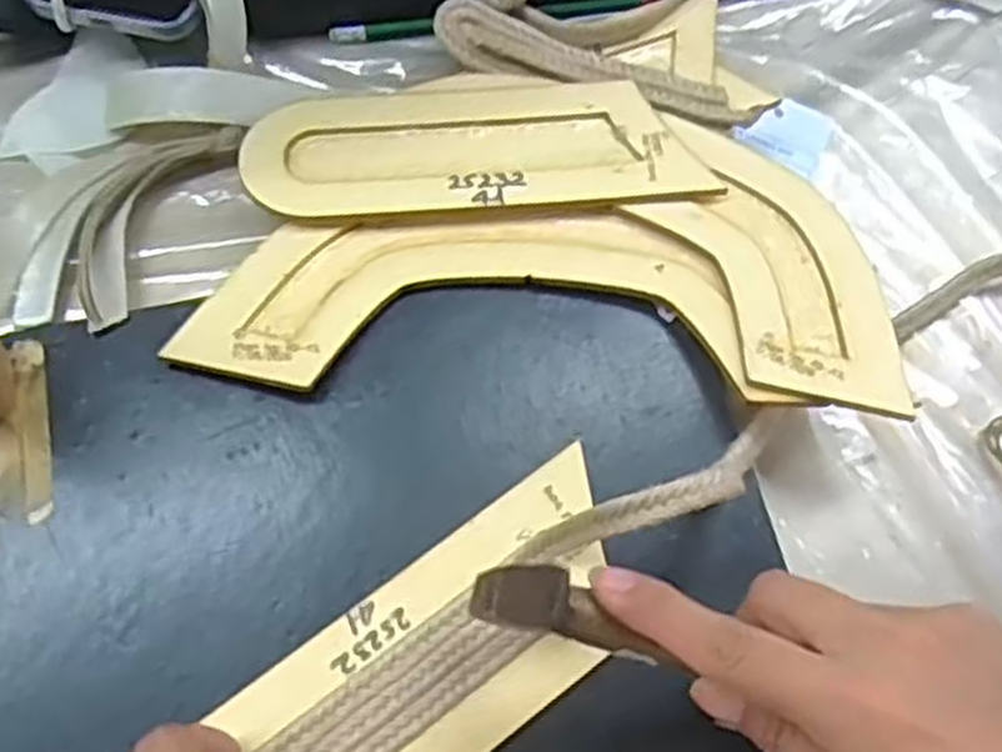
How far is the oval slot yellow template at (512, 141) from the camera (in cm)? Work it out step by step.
Opposite edges: (238, 162), (676, 138)
Actual size ≈ 19.5 cm
Apparent size = √((676 - 238)² + (162 - 138)²) = 439 px
Focal length ≈ 990 px
Distance = focal length · actual size / apparent size = 990 · 19.5 / 439 = 44.0 cm
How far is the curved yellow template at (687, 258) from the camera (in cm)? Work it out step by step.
Opposite edges: (158, 353), (908, 386)
Actual size ≈ 31.6 cm
Apparent size = √((908 - 158)² + (386 - 353)²) = 751 px
Distance = focal length · actual size / apparent size = 990 · 31.6 / 751 = 41.7 cm
